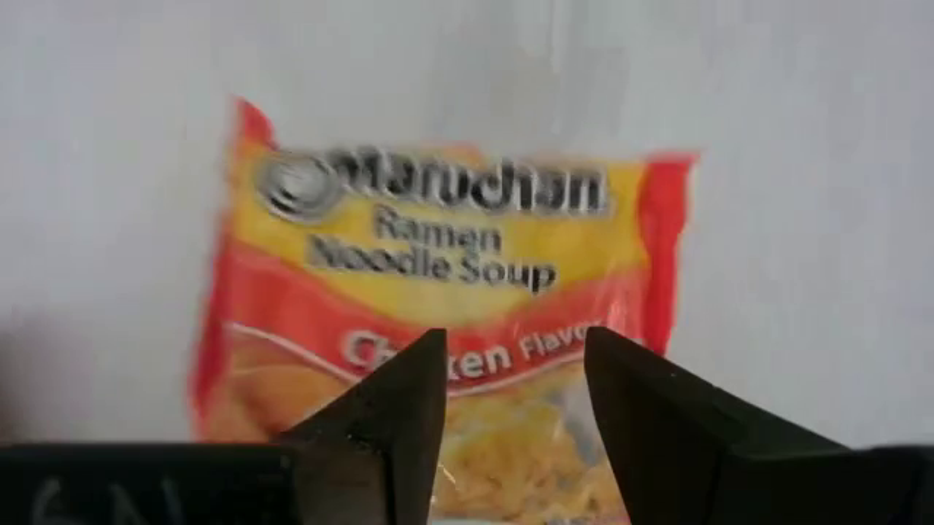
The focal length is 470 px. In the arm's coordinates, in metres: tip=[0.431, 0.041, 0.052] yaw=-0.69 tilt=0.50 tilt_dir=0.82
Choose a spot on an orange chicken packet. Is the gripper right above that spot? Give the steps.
Orange chicken packet: pixel (454, 293)
Where the gripper would land: (501, 342)
Gap right in the image ≈ -0.014 m
Gap up in the image ≈ 0.014 m
Image right, in the arm's axes = (cos(yaw), sin(yaw)) = (cos(-0.69), sin(-0.69)) = (0.771, -0.637)
Image up, in the arm's axes = (-sin(yaw), cos(yaw)) = (0.637, 0.771)
Move = gap right × image right + gap up × image up = -0.014 × (0.771, -0.637) + 0.014 × (0.637, 0.771) = (-0.002, 0.020) m
Target = tip + move = (0.431, 0.041) + (-0.002, 0.020) = (0.429, 0.061) m
Length of the move = √((-0.002)² + 0.020²) = 0.02010 m
Lined up (within 0.02 m)? 0.02010 ≥ 0.02, so no
